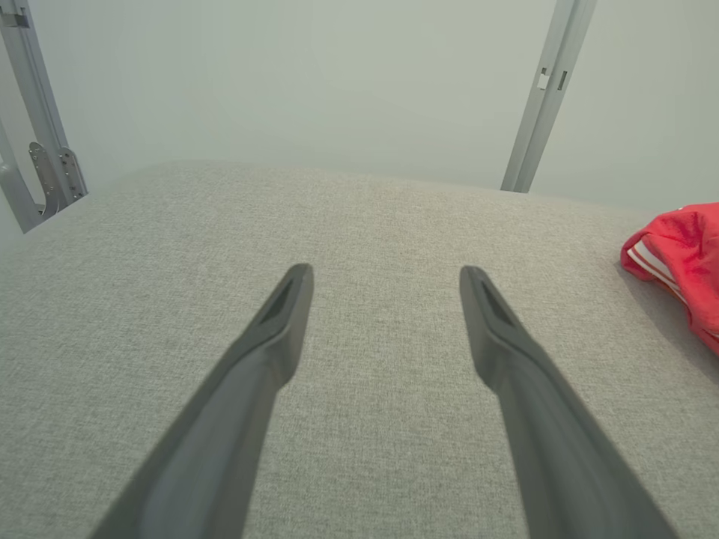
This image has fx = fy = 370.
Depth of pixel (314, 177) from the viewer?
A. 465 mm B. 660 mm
A
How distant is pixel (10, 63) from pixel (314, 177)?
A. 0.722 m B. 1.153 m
A
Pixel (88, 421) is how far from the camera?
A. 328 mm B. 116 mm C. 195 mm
C
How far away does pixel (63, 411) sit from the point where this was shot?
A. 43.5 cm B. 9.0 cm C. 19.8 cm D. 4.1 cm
C
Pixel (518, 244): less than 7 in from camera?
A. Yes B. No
B
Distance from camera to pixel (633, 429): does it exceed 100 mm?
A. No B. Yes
B
